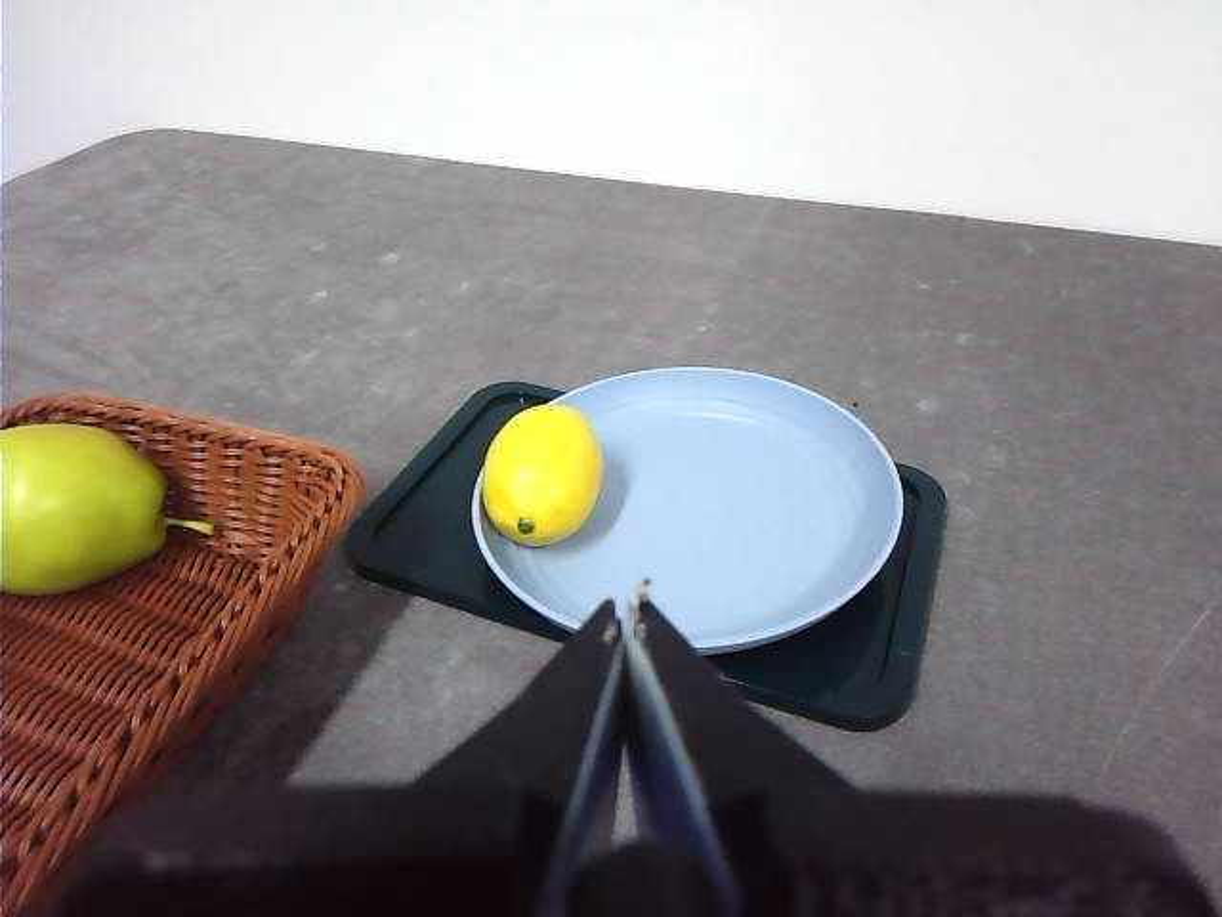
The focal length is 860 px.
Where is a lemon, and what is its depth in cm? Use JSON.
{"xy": [545, 472], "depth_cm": 37.7}
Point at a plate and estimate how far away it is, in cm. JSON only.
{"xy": [764, 505], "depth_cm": 42.0}
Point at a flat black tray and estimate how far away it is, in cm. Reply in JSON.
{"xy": [869, 660], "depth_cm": 35.5}
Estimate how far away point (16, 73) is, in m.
0.95
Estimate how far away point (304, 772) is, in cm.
32.8
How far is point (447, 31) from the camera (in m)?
0.76
